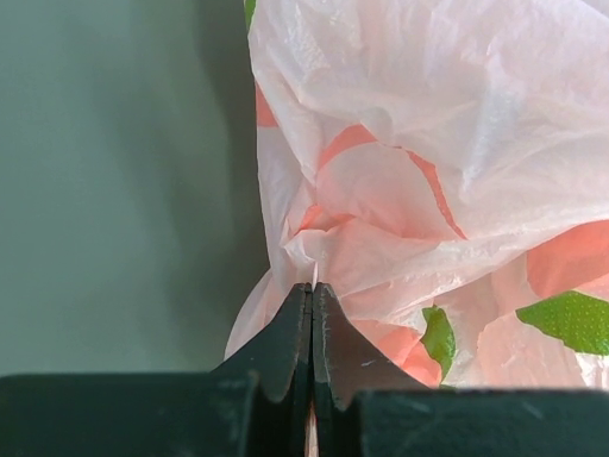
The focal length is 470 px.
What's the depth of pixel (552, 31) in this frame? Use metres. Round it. 0.16
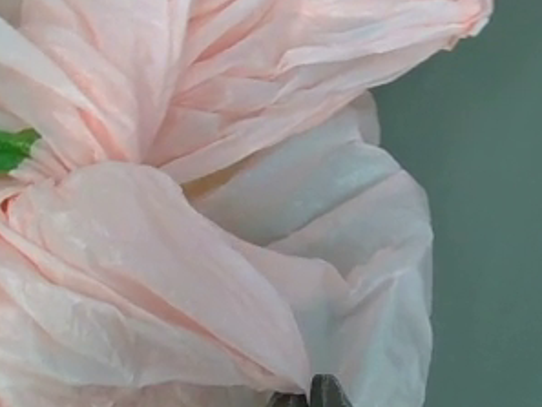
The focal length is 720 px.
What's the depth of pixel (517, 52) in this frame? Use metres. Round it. 0.30
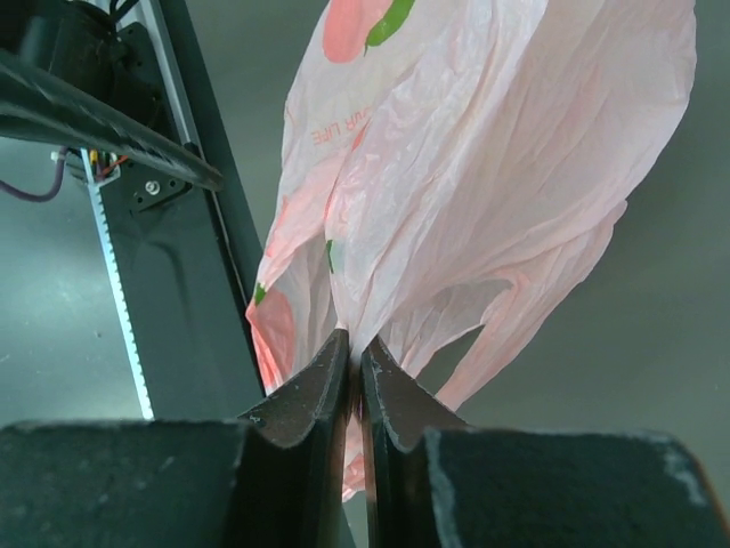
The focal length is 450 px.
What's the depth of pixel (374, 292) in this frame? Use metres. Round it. 0.13
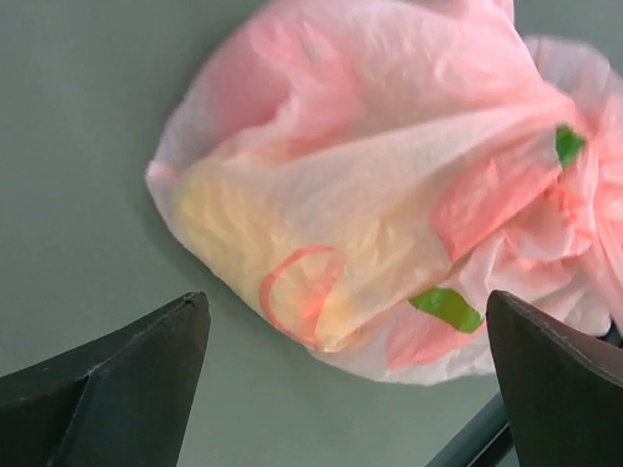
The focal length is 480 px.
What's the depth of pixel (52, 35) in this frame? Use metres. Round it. 0.25
